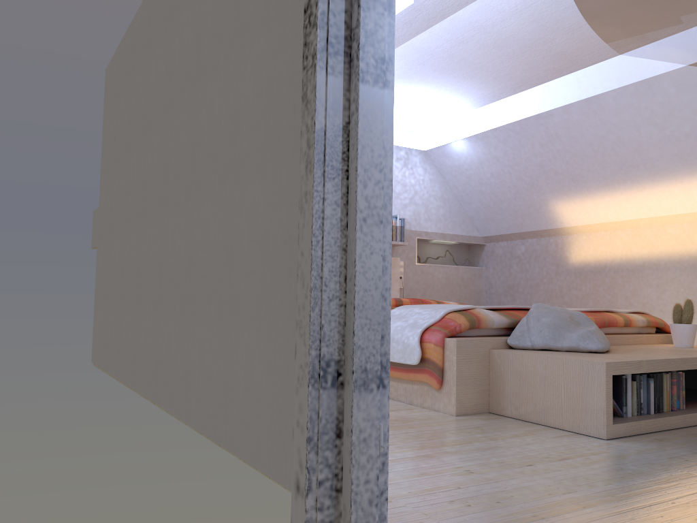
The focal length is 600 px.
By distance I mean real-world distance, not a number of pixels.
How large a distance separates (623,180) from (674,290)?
103cm

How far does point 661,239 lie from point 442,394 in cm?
336

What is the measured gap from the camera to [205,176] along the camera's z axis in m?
2.52

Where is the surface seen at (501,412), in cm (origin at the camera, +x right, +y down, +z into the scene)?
(73, 71, 285)

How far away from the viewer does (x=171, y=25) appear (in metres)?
3.14

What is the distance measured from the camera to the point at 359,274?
4.27ft

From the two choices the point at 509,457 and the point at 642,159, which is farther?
the point at 642,159

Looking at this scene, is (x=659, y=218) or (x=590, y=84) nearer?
(x=590, y=84)

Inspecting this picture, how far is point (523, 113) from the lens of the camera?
17.8 feet

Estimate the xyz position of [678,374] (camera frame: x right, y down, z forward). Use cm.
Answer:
(152, 52, 278)

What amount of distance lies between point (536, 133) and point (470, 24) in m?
1.75

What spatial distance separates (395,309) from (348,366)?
85.3 inches

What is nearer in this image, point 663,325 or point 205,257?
point 205,257

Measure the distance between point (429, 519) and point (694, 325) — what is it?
2584 mm

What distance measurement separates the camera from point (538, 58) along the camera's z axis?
4561 mm

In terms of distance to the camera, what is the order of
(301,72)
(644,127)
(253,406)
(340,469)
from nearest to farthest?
(340,469)
(301,72)
(253,406)
(644,127)

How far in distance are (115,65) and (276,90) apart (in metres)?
3.20

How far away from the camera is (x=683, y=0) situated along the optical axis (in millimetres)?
3651

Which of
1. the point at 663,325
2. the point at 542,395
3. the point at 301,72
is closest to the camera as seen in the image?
the point at 301,72

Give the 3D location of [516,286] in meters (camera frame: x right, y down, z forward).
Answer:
(1.85, 0.27, 6.64)

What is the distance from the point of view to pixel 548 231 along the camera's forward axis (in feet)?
20.5

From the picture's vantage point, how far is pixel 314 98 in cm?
131

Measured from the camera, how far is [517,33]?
163 inches
